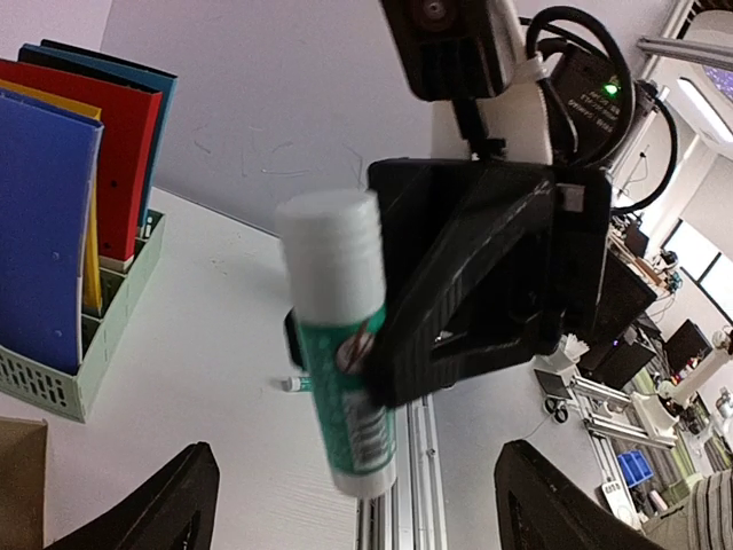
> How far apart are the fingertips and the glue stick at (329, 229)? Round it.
6 cm
